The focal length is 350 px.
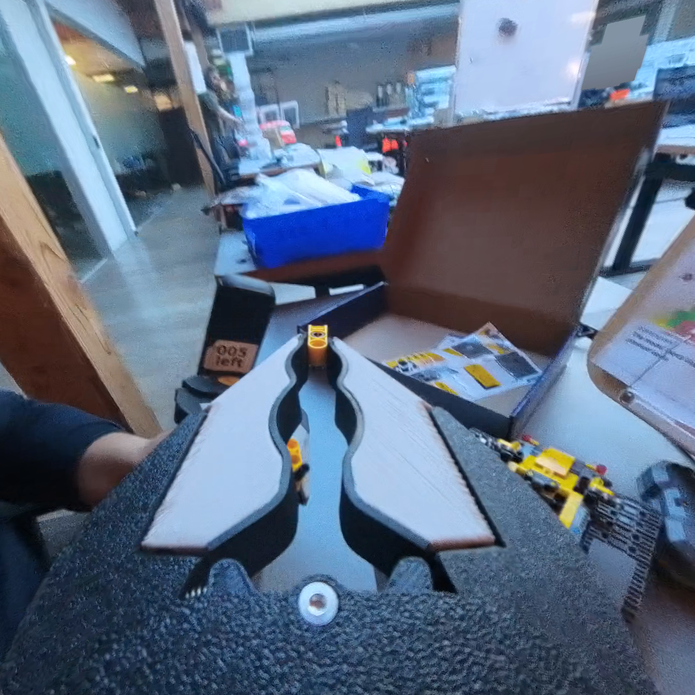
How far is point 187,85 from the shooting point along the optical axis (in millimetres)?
4120

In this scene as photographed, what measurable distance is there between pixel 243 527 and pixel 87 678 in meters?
0.03

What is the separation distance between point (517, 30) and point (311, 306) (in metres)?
2.86

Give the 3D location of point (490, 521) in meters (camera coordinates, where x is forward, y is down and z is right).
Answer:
(0.067, 0.034, 0.027)

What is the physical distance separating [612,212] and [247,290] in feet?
1.58

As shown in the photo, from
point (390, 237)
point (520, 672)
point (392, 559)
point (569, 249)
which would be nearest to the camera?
point (520, 672)

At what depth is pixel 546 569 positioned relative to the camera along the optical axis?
60 mm

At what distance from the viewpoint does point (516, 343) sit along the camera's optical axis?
1.852ft

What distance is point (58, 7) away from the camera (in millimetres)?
3889

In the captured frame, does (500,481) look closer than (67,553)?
No

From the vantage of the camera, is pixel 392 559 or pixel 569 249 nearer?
pixel 392 559

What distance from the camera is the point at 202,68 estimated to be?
4742 millimetres

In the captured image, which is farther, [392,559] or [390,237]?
[390,237]

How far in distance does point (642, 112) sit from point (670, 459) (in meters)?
0.38

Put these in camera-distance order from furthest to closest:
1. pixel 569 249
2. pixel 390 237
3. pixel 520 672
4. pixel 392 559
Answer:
pixel 390 237, pixel 569 249, pixel 392 559, pixel 520 672

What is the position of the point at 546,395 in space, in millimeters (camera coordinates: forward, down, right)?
(471, 64, 252)

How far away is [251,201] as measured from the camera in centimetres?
75.3

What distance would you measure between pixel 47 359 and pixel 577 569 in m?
1.04

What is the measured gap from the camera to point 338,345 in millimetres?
127

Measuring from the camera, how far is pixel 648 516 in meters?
0.28

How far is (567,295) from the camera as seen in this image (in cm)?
51.4

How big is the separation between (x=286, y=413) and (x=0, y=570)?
1.195ft

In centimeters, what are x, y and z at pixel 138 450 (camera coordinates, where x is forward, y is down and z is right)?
(33.3, 10.4, -21.1)
